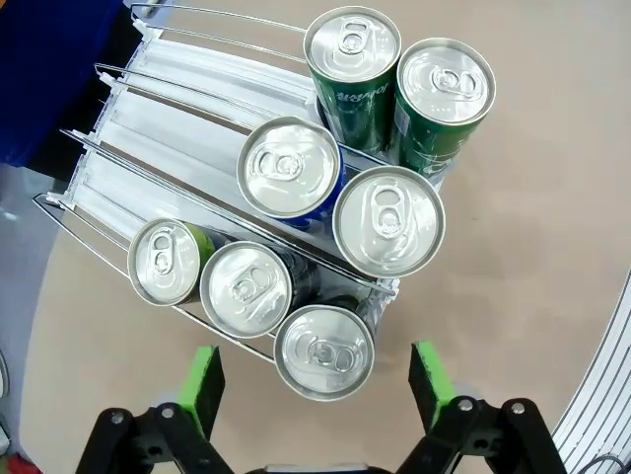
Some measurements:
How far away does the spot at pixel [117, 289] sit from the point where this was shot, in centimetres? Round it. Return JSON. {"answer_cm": 34}
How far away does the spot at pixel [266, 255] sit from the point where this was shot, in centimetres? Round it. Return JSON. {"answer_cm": 19}
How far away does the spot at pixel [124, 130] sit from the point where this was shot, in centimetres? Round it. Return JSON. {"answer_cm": 34}
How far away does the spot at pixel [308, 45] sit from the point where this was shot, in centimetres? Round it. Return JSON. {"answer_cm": 17}
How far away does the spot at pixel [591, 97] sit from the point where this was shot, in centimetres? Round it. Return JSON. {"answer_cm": 27}
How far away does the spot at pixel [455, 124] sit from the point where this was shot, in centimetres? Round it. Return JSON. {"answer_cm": 16}
